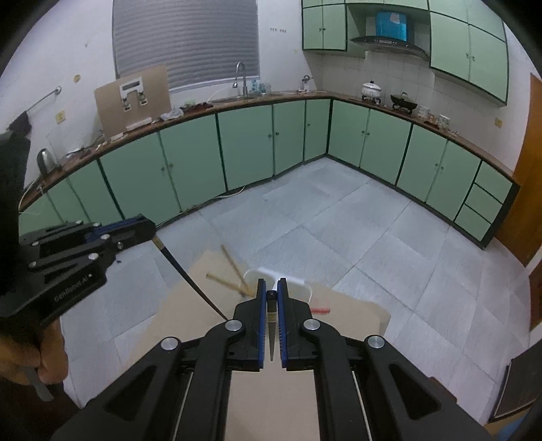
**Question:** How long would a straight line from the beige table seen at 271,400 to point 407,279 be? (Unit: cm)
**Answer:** 118 cm.

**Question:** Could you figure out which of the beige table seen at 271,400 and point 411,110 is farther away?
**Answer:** Point 411,110.

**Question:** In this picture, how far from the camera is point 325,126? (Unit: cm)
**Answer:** 209 cm.

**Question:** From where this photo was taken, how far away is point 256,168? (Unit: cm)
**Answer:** 180 cm.

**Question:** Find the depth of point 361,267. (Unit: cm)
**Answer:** 122 cm.

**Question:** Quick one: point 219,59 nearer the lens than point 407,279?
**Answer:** Nope.

